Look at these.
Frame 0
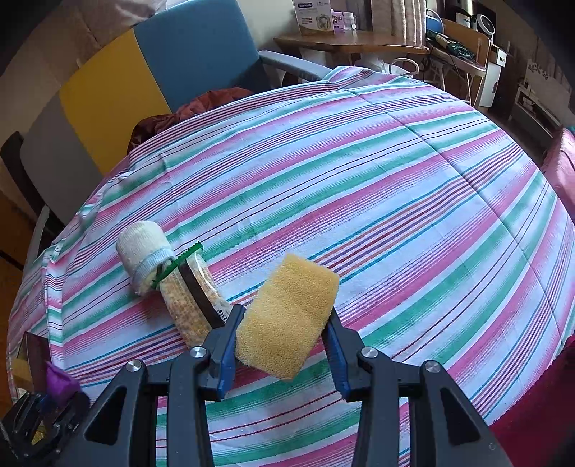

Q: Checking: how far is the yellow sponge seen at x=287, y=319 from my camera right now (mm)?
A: 101 millimetres
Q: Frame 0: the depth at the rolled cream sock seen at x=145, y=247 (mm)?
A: 177 millimetres
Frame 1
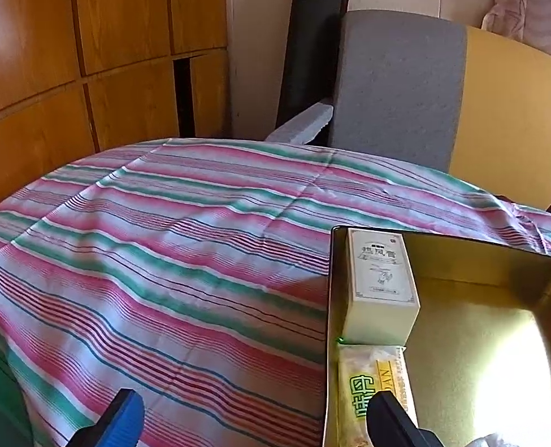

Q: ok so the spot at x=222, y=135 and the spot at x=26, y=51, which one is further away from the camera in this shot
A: the spot at x=222, y=135
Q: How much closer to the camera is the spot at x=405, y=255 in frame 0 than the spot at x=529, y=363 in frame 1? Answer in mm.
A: 69 millimetres
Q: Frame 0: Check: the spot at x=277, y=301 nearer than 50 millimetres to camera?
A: no
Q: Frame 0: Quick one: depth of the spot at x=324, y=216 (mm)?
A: 200 millimetres
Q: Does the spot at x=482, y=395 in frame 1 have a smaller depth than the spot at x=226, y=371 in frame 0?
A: no
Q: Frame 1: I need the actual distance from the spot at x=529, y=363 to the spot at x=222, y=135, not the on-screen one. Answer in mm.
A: 1343 millimetres
